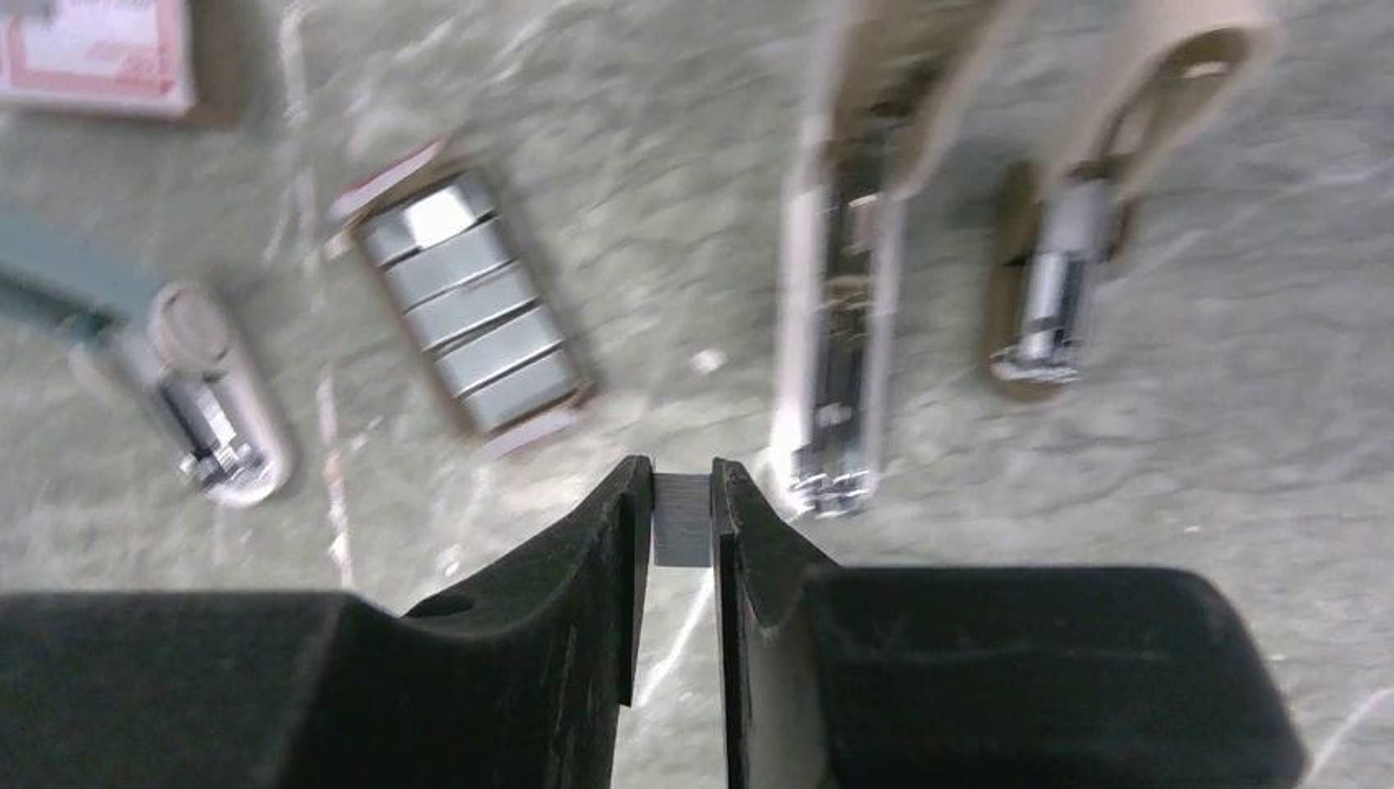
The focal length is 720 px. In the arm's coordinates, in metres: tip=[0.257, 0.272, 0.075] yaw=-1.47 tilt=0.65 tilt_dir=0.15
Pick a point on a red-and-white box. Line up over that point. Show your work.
Red-and-white box: at (104, 56)
Spot straight below the gripper: (682, 479)
Error right in the picture ≈ -0.151 m
Error up in the picture ≈ 0.096 m
Picture right, in the arm's axes = (cos(yaw), sin(yaw)) = (cos(-1.47), sin(-1.47)) = (0.101, -0.995)
Picture up, in the arm's axes = (-sin(yaw), cos(yaw)) = (0.995, 0.101)
Move = error right · picture right + error up · picture up = -0.151 · (0.101, -0.995) + 0.096 · (0.995, 0.101) = (0.080, 0.160) m
Goal = tip + move = (0.257, 0.272) + (0.080, 0.160) = (0.337, 0.432) m
Length of the move = √(0.080² + 0.160²) = 0.179 m
Lined up before moving (within 0.02 m)? 0.179 ≥ 0.02, so no
